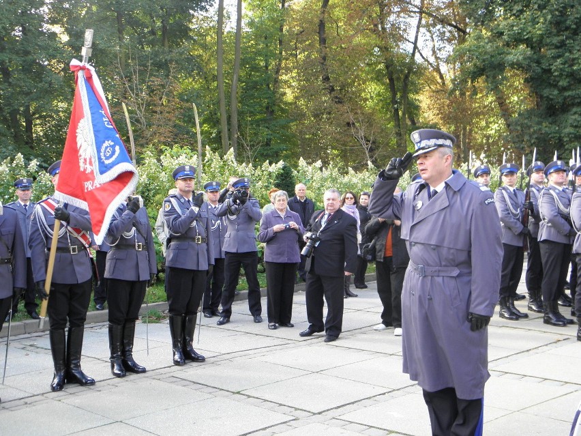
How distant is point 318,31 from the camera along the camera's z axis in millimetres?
37500

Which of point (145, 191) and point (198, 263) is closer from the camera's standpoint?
point (198, 263)

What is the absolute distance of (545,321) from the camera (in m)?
10.1

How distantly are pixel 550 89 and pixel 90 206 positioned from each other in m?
27.0

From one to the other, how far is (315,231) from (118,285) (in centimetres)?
320

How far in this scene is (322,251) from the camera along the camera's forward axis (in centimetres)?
942

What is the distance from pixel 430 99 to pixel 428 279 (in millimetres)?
35287

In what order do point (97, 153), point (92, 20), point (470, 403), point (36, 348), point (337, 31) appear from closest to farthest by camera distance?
point (470, 403) → point (97, 153) → point (36, 348) → point (92, 20) → point (337, 31)

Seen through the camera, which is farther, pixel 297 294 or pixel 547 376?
pixel 297 294

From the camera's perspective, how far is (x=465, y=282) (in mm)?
4297

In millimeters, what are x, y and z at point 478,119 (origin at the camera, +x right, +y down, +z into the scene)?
(9885, -5203, 37562)

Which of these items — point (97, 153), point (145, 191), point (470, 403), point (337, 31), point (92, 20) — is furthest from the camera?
point (337, 31)

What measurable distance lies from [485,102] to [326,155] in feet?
30.1

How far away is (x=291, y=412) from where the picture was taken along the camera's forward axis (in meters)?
5.89

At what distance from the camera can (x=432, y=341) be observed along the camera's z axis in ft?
14.3

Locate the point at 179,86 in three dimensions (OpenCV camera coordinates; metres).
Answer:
(-4.39, -5.16, 28.12)

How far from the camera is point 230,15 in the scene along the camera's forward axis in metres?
37.5

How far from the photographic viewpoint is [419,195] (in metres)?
4.61

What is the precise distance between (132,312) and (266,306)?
16.3ft

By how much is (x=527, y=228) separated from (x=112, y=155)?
21.7ft

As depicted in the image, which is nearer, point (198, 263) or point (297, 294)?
point (198, 263)

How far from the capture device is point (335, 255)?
9.40 meters

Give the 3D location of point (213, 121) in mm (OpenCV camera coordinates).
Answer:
(-4023, -5043, 37438)
